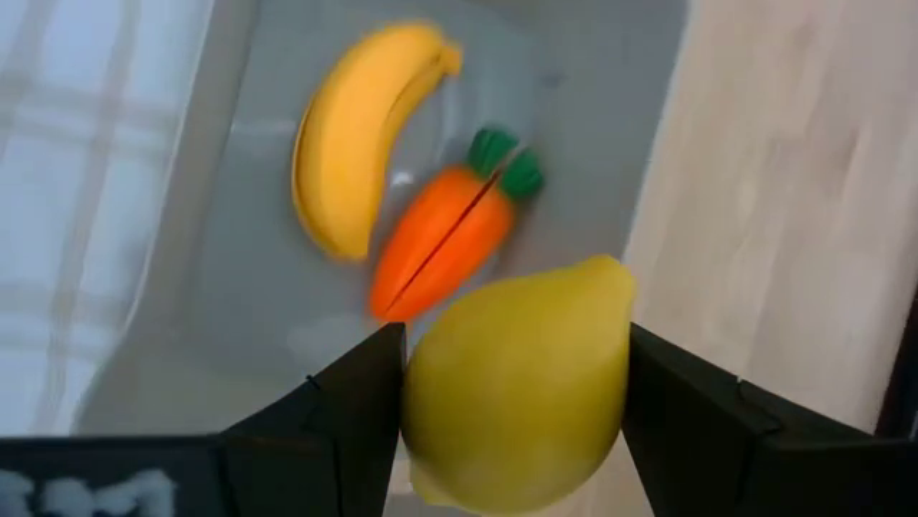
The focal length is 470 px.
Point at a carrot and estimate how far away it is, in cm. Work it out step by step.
Pixel: (453, 227)
Endpoints: (375, 313), (521, 151)
Apparent span = sqrt((521 - 375)^2 + (313 - 151)^2) = 218 px
True span ≈ 8.6 cm
Distance from the camera = focal length * true span / apparent span = 470 * 8.6 / 218 = 18.5 cm
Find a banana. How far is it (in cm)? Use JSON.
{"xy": [390, 71], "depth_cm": 16.5}
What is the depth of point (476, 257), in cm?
18.4
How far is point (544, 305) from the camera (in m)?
0.077
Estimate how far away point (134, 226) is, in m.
0.150
